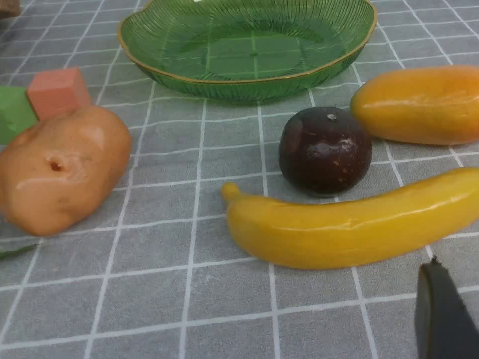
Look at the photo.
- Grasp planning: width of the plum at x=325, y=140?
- 6.2 centimetres
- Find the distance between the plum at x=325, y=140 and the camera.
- 29.0 centimetres
